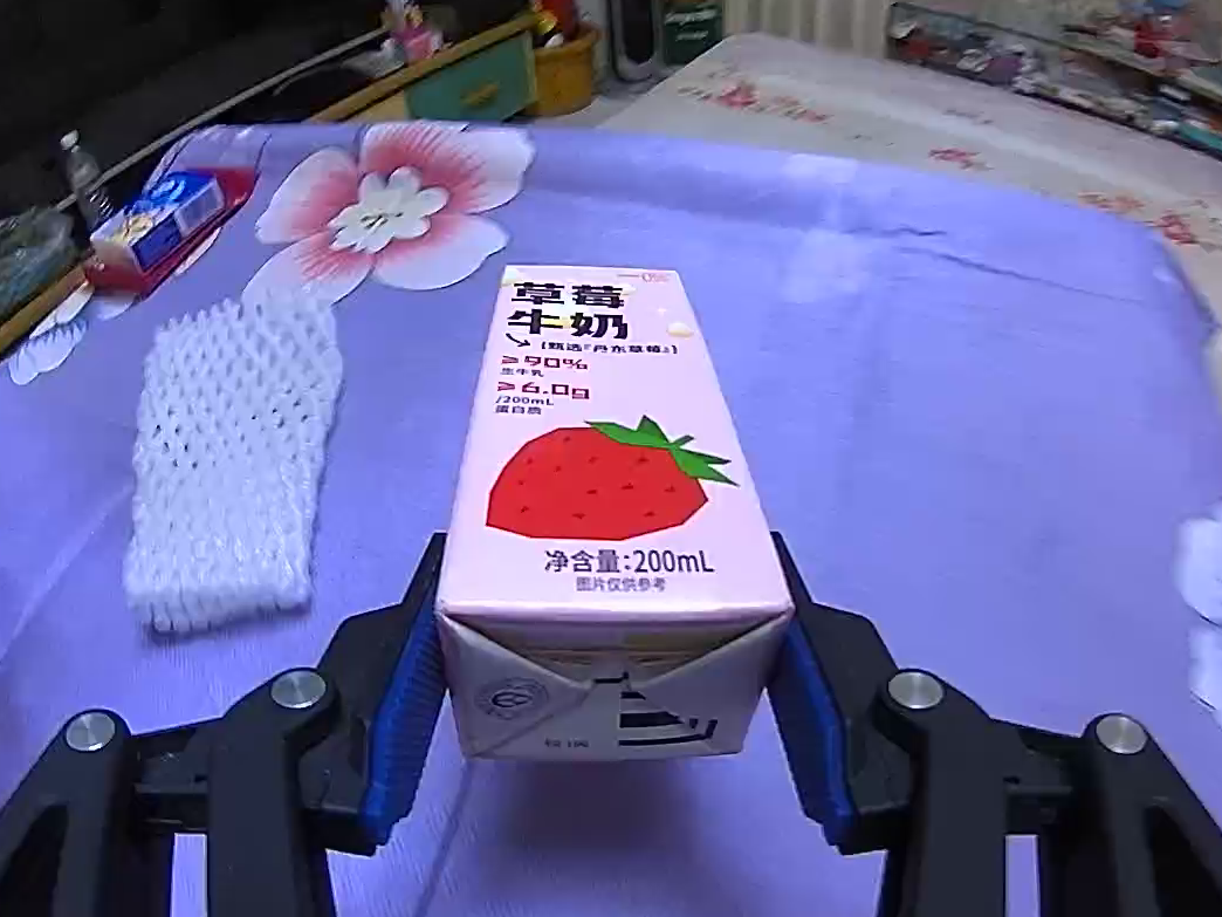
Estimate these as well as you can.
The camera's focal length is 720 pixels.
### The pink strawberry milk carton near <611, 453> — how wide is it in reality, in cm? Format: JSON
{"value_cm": 4.5}

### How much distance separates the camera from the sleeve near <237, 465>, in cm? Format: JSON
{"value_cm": 22.6}

